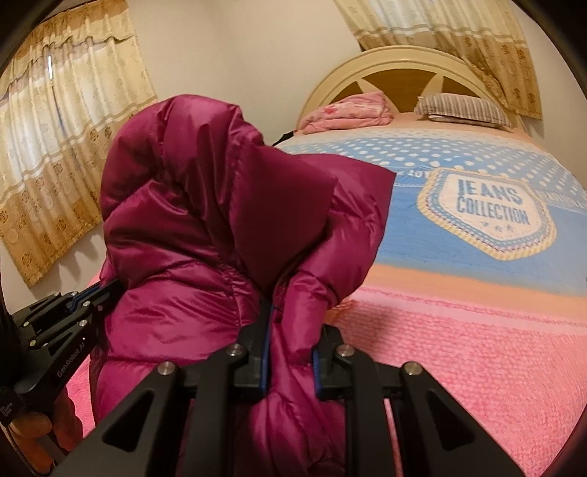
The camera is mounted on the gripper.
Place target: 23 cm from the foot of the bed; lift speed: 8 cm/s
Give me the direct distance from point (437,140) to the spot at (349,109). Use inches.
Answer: approx 26 inches
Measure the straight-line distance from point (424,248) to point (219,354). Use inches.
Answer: approx 12 inches
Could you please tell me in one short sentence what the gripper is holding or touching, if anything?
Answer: It is holding a puffy, shiny magenta piece of padded fabric that looks like a jacket or quilt.
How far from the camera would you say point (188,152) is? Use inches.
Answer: Its depth is about 4 inches.
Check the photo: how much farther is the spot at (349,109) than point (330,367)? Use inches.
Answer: Approximately 41 inches.
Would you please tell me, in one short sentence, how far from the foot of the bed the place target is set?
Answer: The place target is set at 23 cm from the foot of the bed.
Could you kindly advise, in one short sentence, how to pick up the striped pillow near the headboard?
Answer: Grip it gently by one edge and lift it slowly so the fabric isn't pulled or snagged.
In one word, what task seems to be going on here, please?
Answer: Folding
